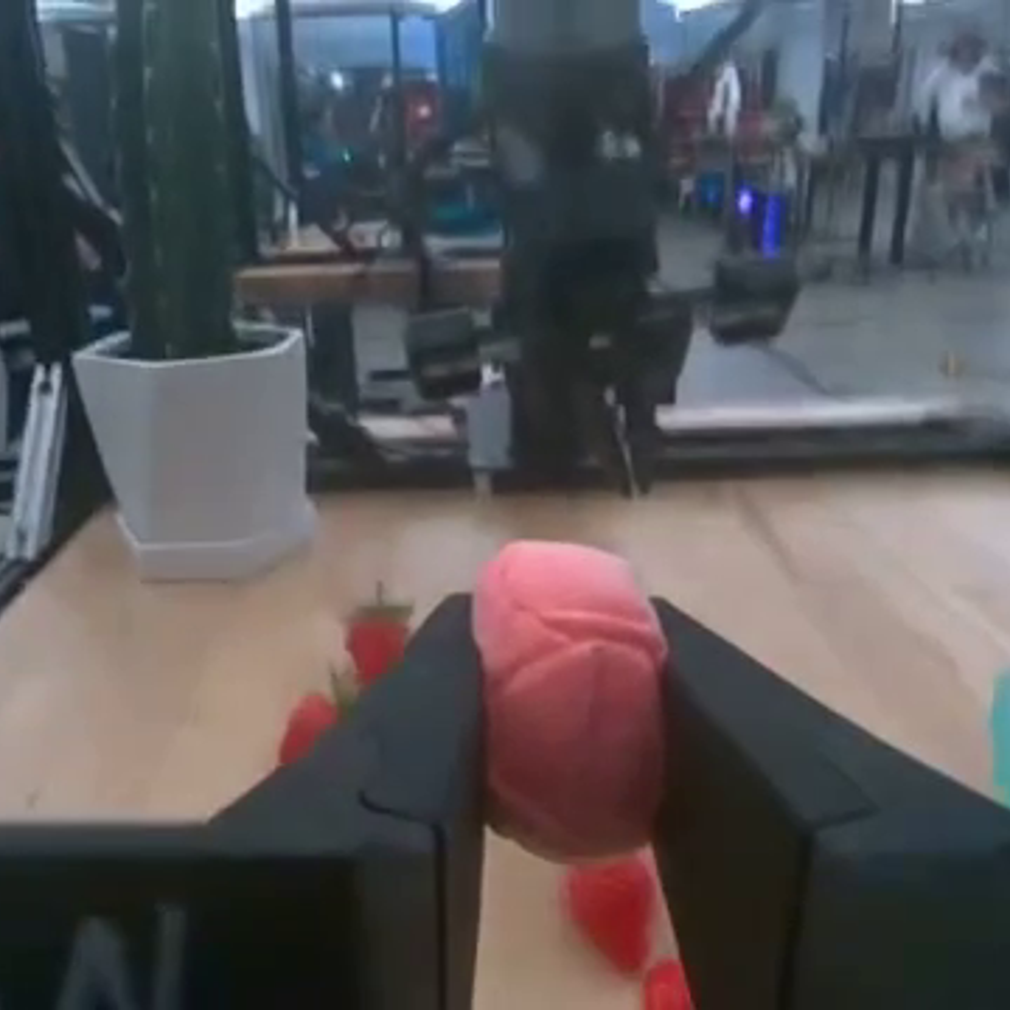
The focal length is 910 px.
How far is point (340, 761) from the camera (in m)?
0.067
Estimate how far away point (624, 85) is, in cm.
40.2
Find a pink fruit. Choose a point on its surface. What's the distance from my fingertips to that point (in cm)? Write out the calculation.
Where the fingertips would meet: pixel (541, 658), depth ≈ 10.9 cm
Pink fruit: pixel (573, 688), depth ≈ 8.7 cm
Forward = object depth - fingertip depth = 8.7 - 10.9 = -2.2 cm
Right of the fingertips ≈ 0.1 cm
Down from the fingertips ≈ -0.1 cm
Total distance = √(forward² + right² + down²) = √((-2.2)² + 0.1² + (-0.1)²) = 2.2 cm
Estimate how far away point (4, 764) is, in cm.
41.3
